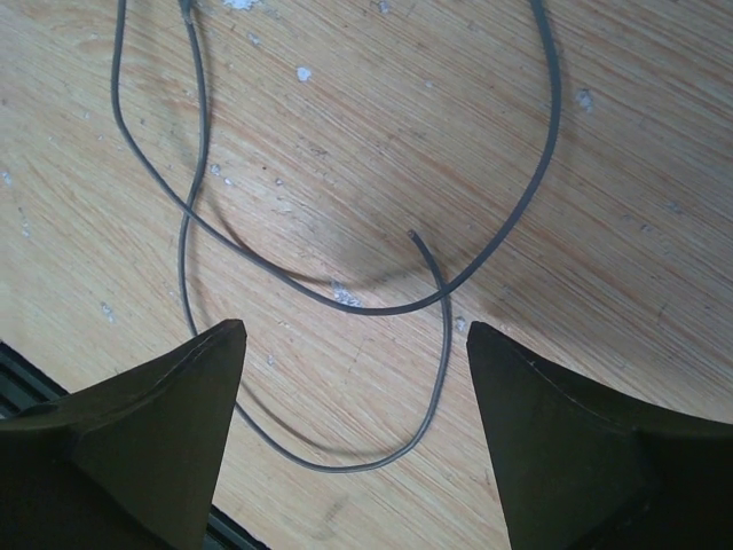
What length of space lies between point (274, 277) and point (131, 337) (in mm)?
102

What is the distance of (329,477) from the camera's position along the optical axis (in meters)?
0.218

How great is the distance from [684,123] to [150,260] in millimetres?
214

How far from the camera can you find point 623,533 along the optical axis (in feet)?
0.223

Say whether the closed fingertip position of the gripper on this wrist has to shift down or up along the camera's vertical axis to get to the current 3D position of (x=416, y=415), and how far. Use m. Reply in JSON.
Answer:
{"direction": "down", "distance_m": 0.039}

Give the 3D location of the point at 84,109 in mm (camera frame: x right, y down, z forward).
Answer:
(-126, -75, 197)

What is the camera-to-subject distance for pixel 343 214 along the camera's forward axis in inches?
6.66

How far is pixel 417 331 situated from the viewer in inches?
6.86

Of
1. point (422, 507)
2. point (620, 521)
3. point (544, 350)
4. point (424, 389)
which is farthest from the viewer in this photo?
point (422, 507)

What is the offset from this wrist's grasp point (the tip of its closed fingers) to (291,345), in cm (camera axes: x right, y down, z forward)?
(-2.9, 1.2, 5.0)

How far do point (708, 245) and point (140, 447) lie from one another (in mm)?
154

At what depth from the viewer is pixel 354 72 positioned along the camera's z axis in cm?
15.1

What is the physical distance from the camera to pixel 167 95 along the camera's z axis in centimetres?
18.0

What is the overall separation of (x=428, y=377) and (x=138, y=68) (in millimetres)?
171

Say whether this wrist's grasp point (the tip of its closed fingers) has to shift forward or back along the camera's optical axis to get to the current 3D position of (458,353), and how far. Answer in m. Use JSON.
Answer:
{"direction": "forward", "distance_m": 0.022}

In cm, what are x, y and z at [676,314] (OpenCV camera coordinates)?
(9.6, 1.2, 13.9)

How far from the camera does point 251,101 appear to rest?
0.549 feet

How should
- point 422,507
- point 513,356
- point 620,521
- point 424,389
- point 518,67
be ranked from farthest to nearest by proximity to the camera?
point 422,507, point 424,389, point 518,67, point 513,356, point 620,521

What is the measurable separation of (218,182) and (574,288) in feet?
0.464

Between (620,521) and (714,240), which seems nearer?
(620,521)

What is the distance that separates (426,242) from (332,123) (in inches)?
2.12

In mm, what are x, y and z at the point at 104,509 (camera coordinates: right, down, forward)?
(-41, 36, 69)

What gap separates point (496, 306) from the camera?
160 mm

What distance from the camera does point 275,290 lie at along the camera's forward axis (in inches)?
7.56

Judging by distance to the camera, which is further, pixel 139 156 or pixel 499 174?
pixel 139 156

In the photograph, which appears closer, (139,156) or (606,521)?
(606,521)

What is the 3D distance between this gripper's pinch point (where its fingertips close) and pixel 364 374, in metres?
0.047
